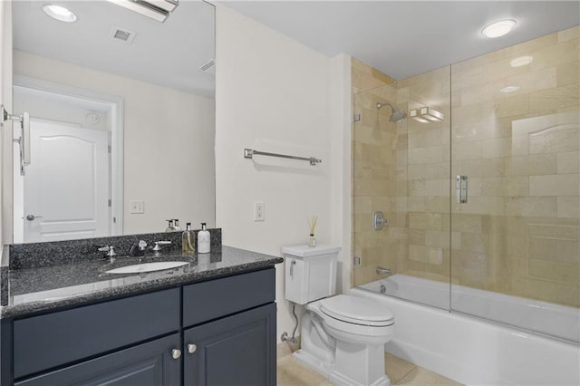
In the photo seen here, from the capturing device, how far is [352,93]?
8.54ft

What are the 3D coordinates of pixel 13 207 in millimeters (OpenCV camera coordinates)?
(-1117, 60, 1273)

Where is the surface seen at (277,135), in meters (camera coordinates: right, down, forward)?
(-0.09, -0.41, 2.23)

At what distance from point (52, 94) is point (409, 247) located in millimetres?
2745

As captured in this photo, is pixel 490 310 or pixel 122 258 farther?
pixel 490 310

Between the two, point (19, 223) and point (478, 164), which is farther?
point (478, 164)

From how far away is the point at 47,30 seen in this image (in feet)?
4.44

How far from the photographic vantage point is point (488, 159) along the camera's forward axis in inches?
98.0

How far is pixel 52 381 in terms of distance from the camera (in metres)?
0.84

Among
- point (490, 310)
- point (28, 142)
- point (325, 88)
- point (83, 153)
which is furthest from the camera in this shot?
point (325, 88)

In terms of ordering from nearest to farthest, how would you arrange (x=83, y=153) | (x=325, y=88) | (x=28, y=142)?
(x=28, y=142) → (x=83, y=153) → (x=325, y=88)

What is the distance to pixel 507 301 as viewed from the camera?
7.65 ft

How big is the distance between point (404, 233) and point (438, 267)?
39cm

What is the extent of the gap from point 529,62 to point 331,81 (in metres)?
1.48

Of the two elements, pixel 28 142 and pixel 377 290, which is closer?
pixel 28 142

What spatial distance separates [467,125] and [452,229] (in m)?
0.87

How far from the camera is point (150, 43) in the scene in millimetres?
1671

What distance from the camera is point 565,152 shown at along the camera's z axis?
2.17 meters

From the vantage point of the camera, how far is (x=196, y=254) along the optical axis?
1.57 meters

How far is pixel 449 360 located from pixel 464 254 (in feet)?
3.03

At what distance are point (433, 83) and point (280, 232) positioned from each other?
1.73 metres

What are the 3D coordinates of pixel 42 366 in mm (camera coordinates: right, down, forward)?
(-647, 453, 824)

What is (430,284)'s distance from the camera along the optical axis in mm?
2605
